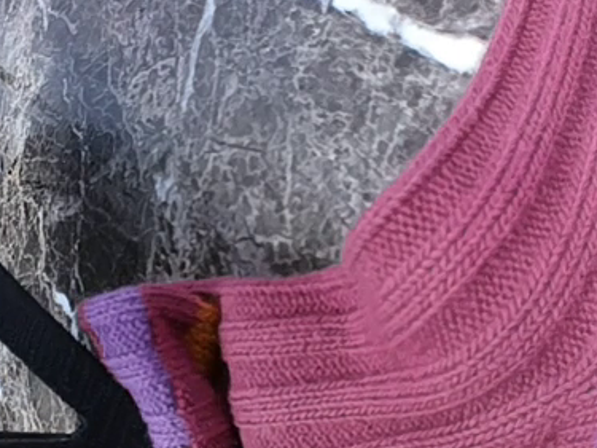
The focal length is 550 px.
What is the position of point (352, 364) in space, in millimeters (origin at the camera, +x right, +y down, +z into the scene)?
(9, 21, 82)

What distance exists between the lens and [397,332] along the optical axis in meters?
0.077

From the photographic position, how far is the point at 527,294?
0.214ft

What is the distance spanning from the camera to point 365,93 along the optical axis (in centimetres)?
9.5

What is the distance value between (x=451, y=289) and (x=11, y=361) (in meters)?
0.169

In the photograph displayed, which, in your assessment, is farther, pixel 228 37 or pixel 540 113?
pixel 228 37

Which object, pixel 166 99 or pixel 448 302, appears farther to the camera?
pixel 166 99

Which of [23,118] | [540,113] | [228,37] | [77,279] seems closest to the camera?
[540,113]

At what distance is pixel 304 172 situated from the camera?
0.102 metres

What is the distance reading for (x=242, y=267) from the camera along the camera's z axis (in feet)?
0.354

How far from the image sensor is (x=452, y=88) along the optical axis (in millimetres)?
84

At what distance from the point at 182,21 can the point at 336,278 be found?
0.089m

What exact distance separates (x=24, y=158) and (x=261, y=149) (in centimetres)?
13.5

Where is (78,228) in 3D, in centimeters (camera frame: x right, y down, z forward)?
(-6.7, 0.1, 15.7)

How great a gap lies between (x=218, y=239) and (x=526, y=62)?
2.78 inches

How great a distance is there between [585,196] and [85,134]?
0.487ft

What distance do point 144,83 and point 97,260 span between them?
52mm

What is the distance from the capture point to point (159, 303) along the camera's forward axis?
0.093 metres

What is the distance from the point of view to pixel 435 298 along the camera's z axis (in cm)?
7.3

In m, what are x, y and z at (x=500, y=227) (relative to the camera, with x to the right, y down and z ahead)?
(0.027, 0.000, 0.068)

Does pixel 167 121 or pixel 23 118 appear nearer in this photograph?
pixel 167 121

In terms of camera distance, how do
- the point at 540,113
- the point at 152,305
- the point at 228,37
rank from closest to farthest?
1. the point at 540,113
2. the point at 152,305
3. the point at 228,37

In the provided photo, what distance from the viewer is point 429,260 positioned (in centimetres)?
7.4
